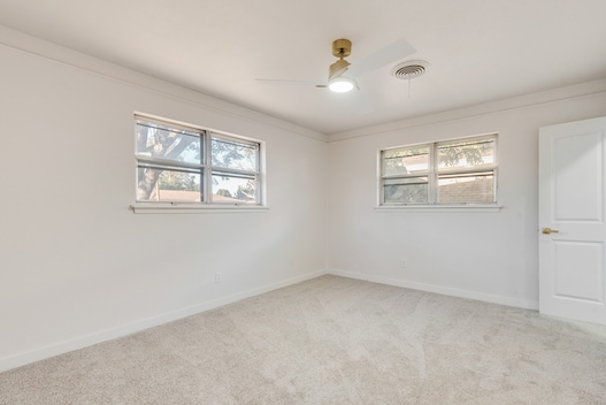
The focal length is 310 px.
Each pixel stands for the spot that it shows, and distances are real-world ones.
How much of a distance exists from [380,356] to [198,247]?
85.4 inches

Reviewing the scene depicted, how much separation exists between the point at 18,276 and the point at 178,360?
1.31 m

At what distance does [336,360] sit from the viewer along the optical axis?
7.42ft

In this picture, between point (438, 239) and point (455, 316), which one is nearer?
point (455, 316)

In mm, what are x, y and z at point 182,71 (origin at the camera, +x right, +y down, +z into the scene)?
(-1108, -1202, 2908)

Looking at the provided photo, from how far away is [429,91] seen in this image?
3.27 m

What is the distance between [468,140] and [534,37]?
1.76 meters

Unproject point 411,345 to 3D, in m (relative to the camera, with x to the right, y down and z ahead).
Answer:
(0.90, 1.19, 2.47)

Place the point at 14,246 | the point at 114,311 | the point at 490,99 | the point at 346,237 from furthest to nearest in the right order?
the point at 346,237 > the point at 490,99 > the point at 114,311 > the point at 14,246

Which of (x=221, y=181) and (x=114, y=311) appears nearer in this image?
(x=114, y=311)

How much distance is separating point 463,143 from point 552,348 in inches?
97.5

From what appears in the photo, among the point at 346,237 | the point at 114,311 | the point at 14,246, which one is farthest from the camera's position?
the point at 346,237

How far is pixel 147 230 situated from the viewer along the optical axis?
9.89 feet

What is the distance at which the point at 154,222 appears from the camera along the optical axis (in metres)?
3.07

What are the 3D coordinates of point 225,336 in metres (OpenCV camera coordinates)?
(-0.68, 1.20, 2.74)

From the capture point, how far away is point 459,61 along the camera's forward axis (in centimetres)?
260

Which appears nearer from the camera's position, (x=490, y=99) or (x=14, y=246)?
(x=14, y=246)

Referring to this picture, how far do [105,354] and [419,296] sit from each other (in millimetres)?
3348

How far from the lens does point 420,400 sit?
1760 mm

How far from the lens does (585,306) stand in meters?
2.88

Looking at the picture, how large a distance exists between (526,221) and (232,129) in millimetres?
3565

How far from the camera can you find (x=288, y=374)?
2.10 meters

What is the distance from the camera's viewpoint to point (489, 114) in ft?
11.9
